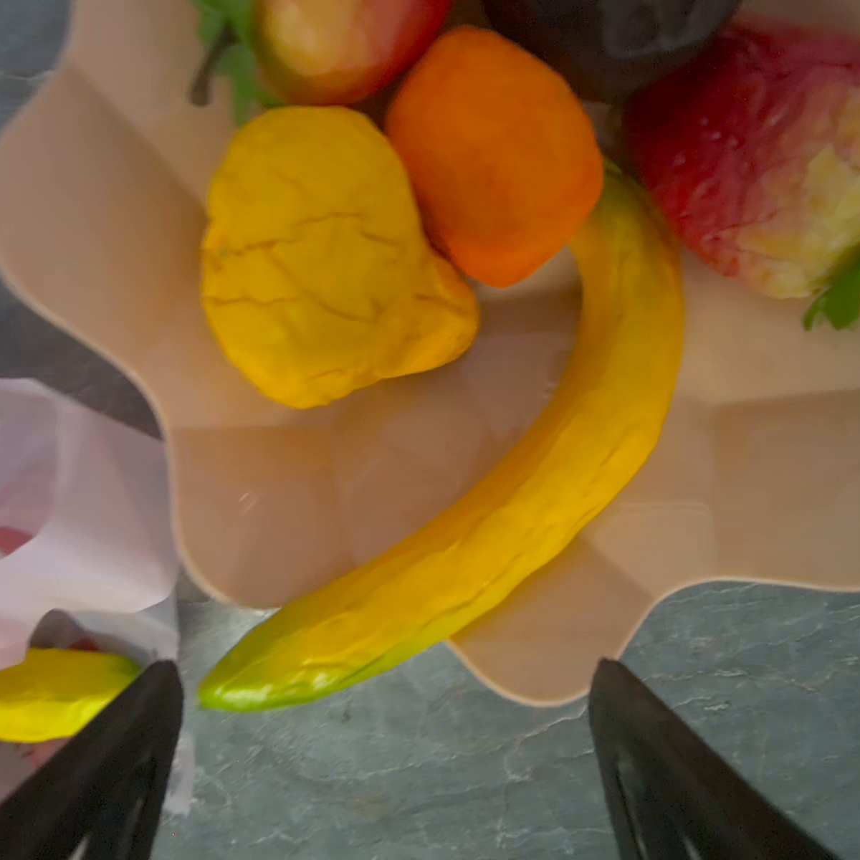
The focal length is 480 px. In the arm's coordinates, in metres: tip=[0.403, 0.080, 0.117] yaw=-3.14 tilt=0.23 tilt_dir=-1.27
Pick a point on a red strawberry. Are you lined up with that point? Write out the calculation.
Red strawberry: pixel (803, 132)
Spot straight below the gripper: (386, 590)
Gap right in the picture ≈ 0.091 m
Gap up in the picture ≈ 0.103 m
Picture right, in the arm's axes = (cos(yaw), sin(yaw)) = (cos(-3.14), sin(-3.14)) = (-1.000, -0.002)
Picture up, in the arm's axes = (-sin(yaw), cos(yaw)) = (0.002, -1.000)
Move = gap right * picture right + gap up * picture up = 0.091 * (-1.000, -0.002) + 0.103 * (0.002, -1.000) = (-0.091, -0.103) m
New position = tip + move = (0.403, 0.080) + (-0.091, -0.103) = (0.312, -0.023) m
Distance to move = sqrt((-0.091)^2 + (-0.103)^2) = 0.137 m
Lined up (within 0.02 m)? 0.137 >= 0.02, so no
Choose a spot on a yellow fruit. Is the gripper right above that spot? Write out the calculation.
Yellow fruit: pixel (335, 302)
Spot straight below the gripper: (386, 590)
Gap right in the picture ≈ -0.012 m
Gap up in the picture ≈ 0.068 m
Picture right, in the arm's axes = (cos(yaw), sin(yaw)) = (cos(-3.14), sin(-3.14)) = (-1.000, -0.002)
Picture up, in the arm's axes = (-sin(yaw), cos(yaw)) = (0.002, -1.000)
Move = gap right * picture right + gap up * picture up = -0.012 * (-1.000, -0.002) + 0.068 * (0.002, -1.000) = (0.012, -0.068) m
New position = tip + move = (0.403, 0.080) + (0.012, -0.068) = (0.415, 0.012) m
Distance to move = sqrt(0.012^2 + (-0.068)^2) = 0.069 m
Lined up (within 0.02 m)? 0.069 >= 0.02, so no
